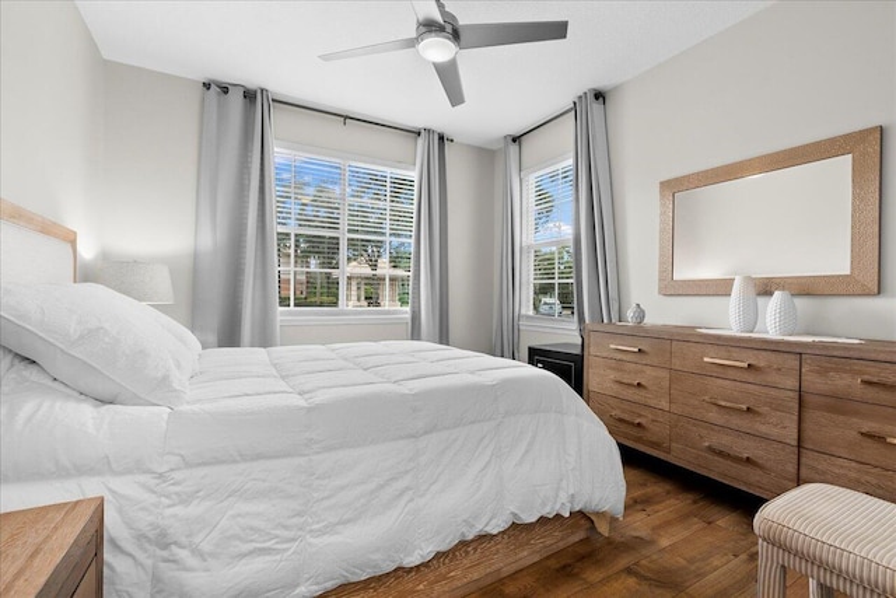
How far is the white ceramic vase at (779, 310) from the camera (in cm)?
202.5
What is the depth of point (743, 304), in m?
2.215
